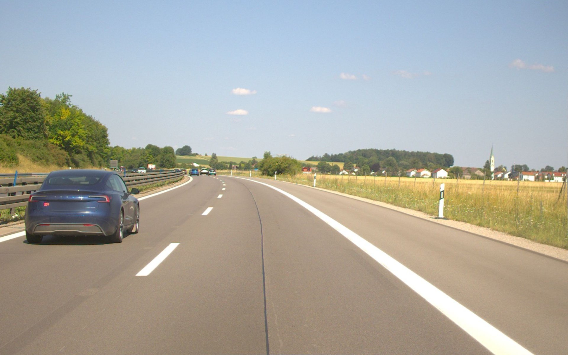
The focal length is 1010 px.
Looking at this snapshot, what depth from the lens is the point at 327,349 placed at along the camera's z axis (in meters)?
8.45

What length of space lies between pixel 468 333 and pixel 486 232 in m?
14.9

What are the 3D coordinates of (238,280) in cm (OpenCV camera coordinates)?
(-58, 141, 1352)

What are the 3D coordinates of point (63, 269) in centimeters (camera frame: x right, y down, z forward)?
(-320, 139, 1483)

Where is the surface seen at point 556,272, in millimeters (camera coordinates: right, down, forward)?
(3994, 1418, 14768)

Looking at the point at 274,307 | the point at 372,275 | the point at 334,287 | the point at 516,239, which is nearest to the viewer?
the point at 274,307

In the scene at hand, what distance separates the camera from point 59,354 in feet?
26.8

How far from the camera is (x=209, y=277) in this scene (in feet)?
45.9

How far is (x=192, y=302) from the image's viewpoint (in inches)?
449

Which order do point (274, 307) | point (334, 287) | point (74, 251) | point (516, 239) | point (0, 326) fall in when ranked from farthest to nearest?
point (516, 239), point (74, 251), point (334, 287), point (274, 307), point (0, 326)

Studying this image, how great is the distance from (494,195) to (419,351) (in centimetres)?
2790

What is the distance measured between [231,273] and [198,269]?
0.96m

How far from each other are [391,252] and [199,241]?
4.22 m

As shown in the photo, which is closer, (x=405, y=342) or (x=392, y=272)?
(x=405, y=342)

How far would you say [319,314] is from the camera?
10.4 m

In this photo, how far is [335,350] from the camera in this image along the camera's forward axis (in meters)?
8.39

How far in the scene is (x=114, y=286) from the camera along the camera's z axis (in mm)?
12812

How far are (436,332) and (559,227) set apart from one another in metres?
17.0

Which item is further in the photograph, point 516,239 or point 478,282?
point 516,239

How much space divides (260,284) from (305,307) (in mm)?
2162

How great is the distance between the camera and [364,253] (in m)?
17.8

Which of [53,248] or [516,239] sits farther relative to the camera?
[516,239]

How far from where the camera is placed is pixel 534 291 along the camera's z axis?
1238 cm
